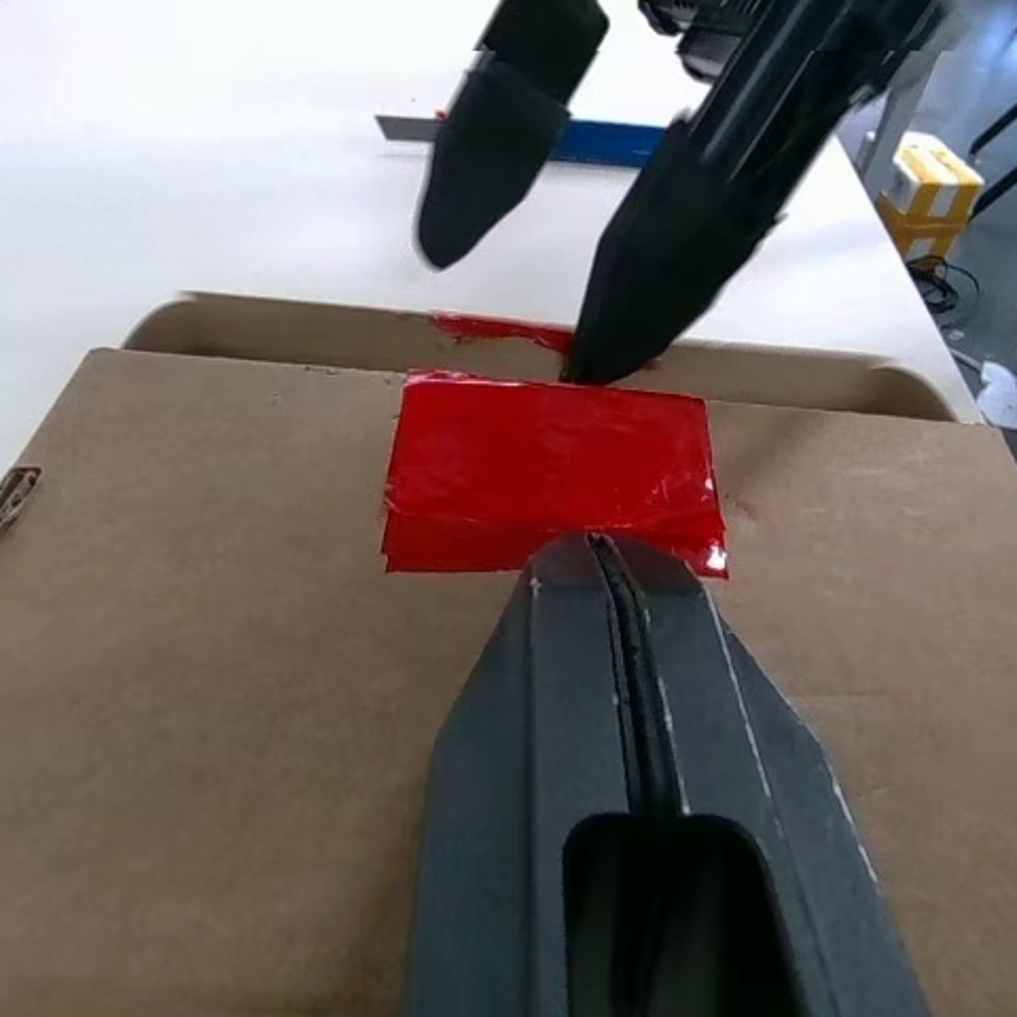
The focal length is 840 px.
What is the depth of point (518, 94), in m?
0.182
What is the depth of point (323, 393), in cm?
12.5
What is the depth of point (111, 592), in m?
0.101
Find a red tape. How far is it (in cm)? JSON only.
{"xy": [505, 467], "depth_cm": 11.6}
